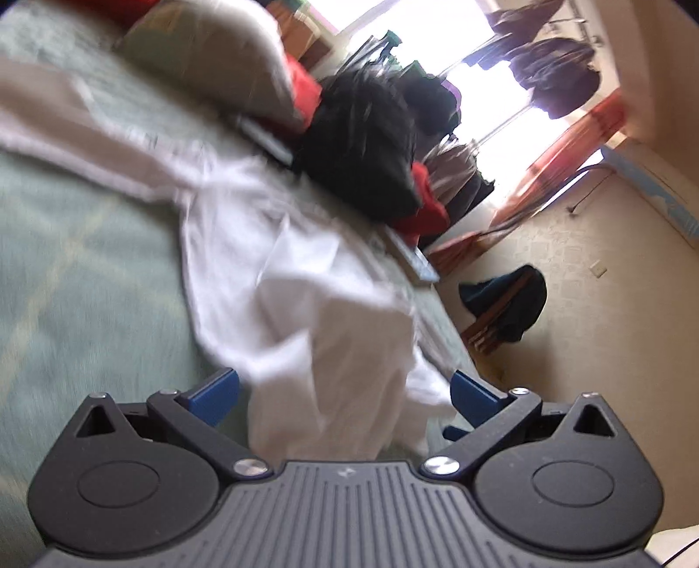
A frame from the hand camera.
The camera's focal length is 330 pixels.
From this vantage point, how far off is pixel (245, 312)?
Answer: Approx. 24.9 centimeters.
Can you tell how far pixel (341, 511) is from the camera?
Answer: Approx. 4.8 centimeters.
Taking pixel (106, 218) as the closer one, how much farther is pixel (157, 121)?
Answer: Approx. 13.9 centimeters.
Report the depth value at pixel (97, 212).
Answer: Approx. 17.6 centimeters.
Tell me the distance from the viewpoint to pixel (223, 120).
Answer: Approx. 50.7 centimeters.
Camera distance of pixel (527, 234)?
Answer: Approx. 189.4 centimeters.
